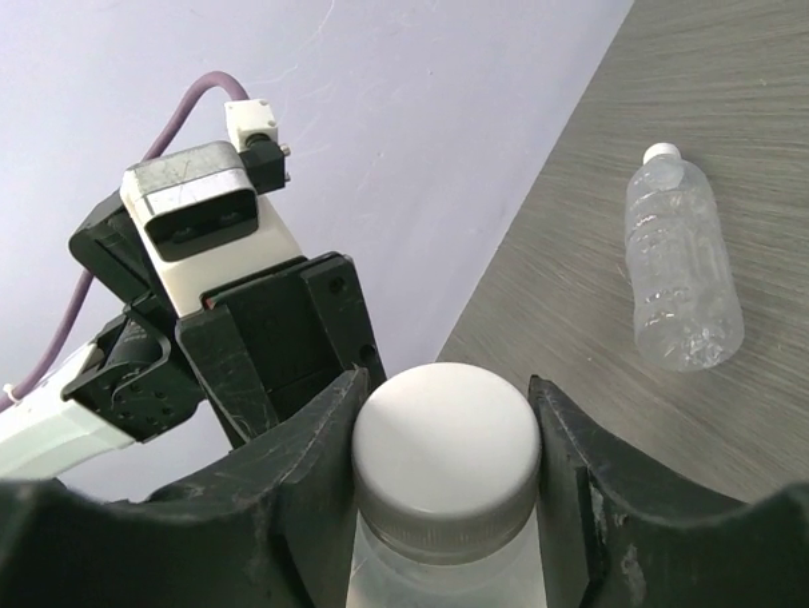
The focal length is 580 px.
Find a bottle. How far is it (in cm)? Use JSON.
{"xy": [686, 301], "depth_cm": 34.0}
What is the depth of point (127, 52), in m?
0.60
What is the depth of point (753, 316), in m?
0.37
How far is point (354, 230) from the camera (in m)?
0.73
